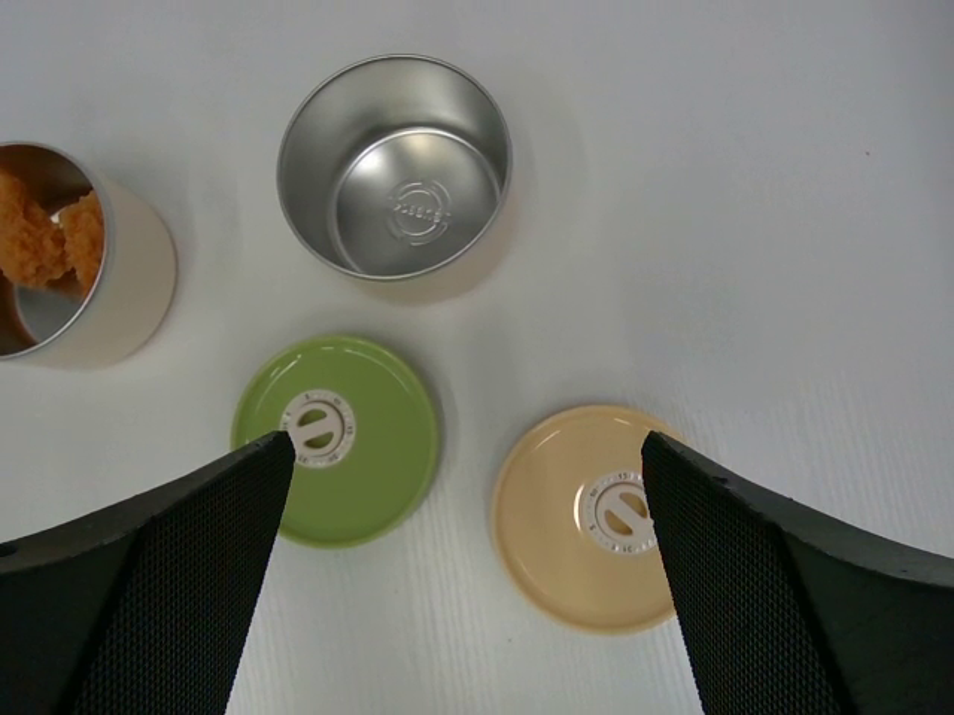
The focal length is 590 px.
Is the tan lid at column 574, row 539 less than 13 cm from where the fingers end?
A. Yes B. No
B
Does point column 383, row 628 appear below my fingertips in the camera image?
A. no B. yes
B
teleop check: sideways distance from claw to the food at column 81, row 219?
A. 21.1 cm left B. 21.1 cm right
A
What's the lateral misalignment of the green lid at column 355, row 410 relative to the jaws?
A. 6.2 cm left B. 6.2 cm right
A
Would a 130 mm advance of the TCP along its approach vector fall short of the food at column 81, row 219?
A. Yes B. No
A
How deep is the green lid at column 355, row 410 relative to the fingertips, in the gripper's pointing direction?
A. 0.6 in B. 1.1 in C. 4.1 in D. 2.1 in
C
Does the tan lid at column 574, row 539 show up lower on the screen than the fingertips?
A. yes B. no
A
